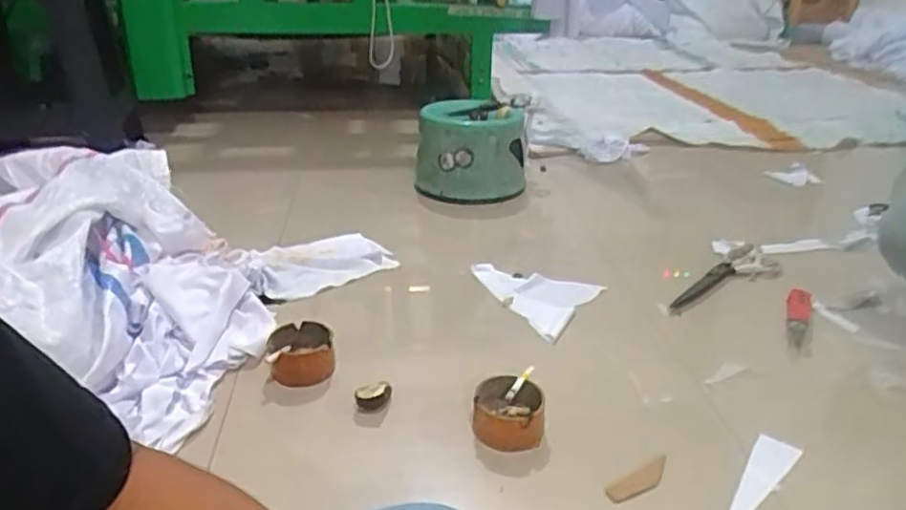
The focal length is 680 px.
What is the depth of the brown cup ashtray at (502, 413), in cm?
79.5
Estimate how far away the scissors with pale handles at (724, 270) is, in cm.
111.9
